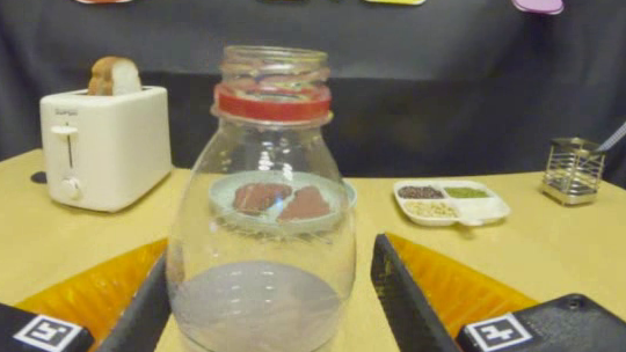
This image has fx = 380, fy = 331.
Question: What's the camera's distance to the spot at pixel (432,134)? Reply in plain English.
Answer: The camera is 72.6 centimeters from the spot at pixel (432,134).

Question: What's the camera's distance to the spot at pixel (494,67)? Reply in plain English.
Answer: The camera is 70.1 centimeters from the spot at pixel (494,67).

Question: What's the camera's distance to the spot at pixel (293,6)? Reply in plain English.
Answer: The camera is 63.1 centimeters from the spot at pixel (293,6).

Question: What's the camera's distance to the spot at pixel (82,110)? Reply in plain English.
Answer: The camera is 37.5 centimeters from the spot at pixel (82,110).

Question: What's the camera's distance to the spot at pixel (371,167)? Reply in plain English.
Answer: The camera is 72.8 centimeters from the spot at pixel (371,167).

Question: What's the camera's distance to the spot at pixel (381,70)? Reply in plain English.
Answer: The camera is 67.5 centimeters from the spot at pixel (381,70).

